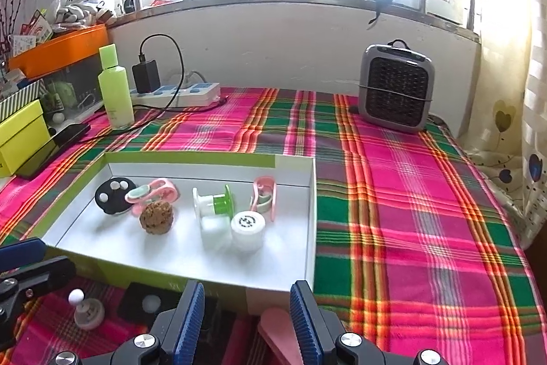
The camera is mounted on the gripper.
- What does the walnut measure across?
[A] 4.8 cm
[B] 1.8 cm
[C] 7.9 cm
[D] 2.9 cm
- D
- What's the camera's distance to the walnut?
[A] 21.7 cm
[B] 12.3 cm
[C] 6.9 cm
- A
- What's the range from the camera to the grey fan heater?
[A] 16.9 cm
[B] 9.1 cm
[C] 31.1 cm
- C
